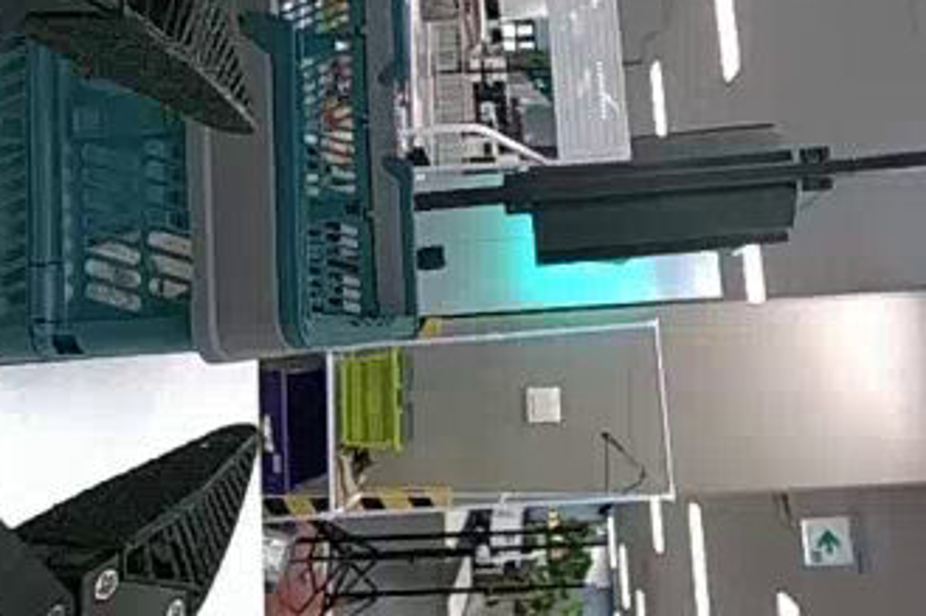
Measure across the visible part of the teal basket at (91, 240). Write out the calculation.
Real size ≈ 15.6 cm
Edges: (86, 78), (92, 357)
Size in the image = √((92 - 86)² + (357 - 78)²) = 279 px
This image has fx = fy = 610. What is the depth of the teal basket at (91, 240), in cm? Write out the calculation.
Distance = focal length × real size / size in the image = 610 × 15.6 / 279 = 34.1 cm
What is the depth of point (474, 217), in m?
2.405
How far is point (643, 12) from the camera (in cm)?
702.9
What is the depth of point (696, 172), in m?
1.574
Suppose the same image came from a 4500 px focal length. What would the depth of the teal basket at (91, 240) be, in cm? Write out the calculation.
Distance = focal length × real size / size in the image = 4500 × 15.6 / 279 = 251.6 cm
